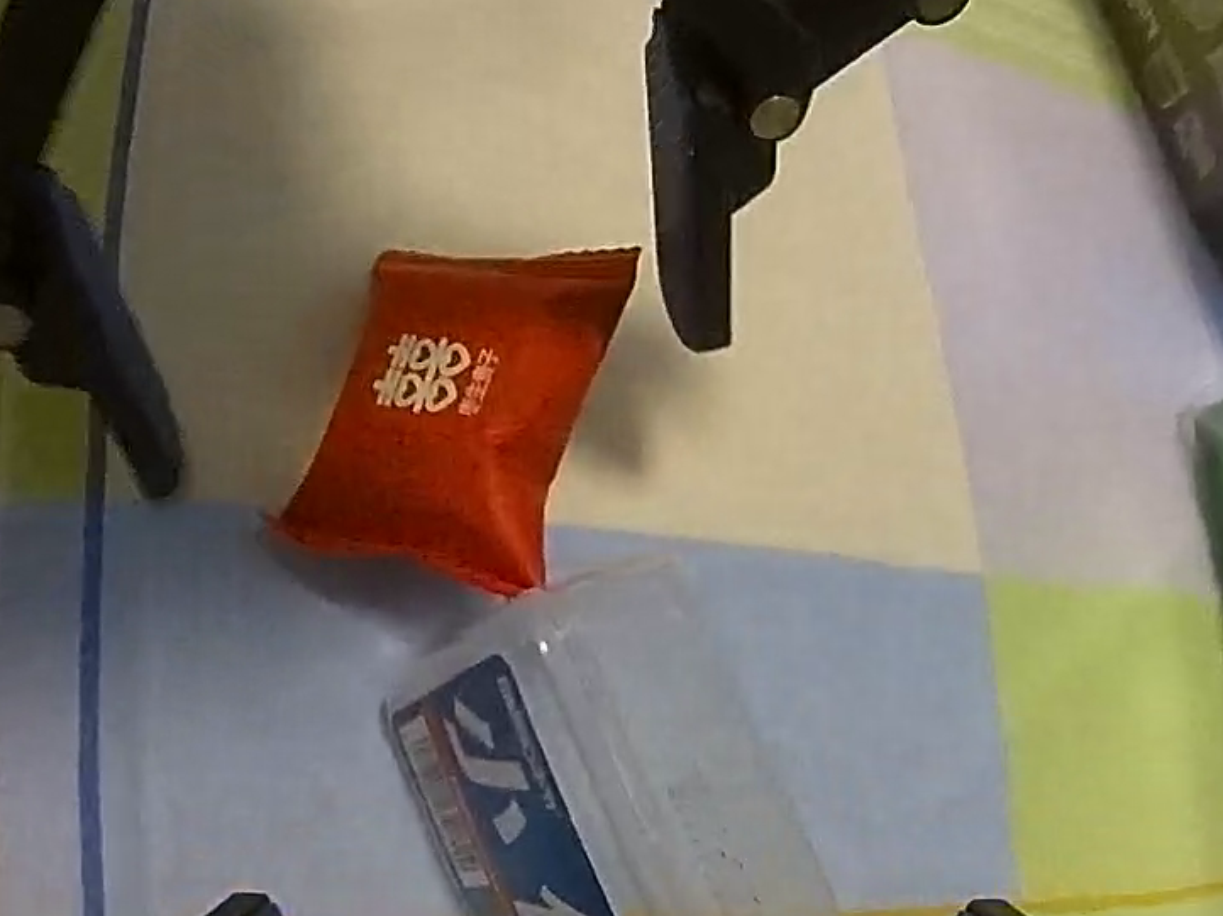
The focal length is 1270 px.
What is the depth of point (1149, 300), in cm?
27.4
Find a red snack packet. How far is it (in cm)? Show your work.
Location: (471, 371)
Opposite edges: (407, 555), (498, 259)
Apparent size = √((498 - 407)² + (555 - 259)²) = 310 px
Real size ≈ 4.4 cm
Depth = focal length · real size / apparent size = 1270 · 4.4 / 310 = 18.0 cm
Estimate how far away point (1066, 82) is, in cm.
28.4
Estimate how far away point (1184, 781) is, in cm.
24.3
